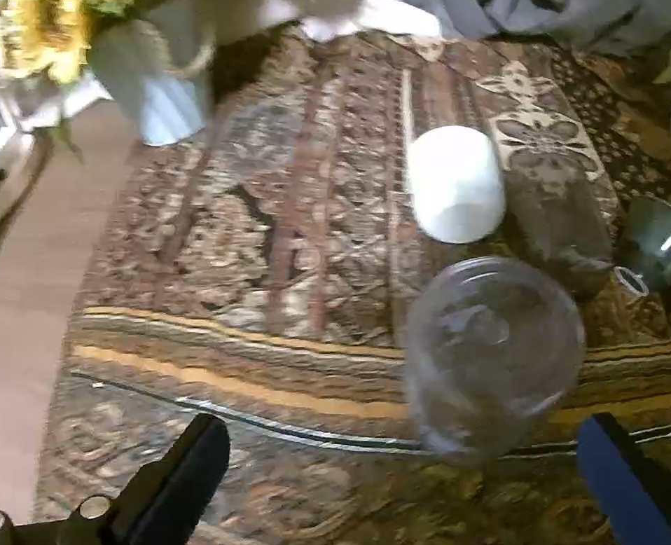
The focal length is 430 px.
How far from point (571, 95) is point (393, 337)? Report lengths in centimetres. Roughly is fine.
That's roughly 37 cm.
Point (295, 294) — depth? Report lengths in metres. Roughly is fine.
Maybe 0.31 m.
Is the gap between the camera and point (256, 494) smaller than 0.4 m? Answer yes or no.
Yes
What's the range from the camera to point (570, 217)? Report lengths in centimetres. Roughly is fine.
The depth is 24 cm.
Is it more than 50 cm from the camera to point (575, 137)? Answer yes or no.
No
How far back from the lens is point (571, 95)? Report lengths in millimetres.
The depth is 416 mm.
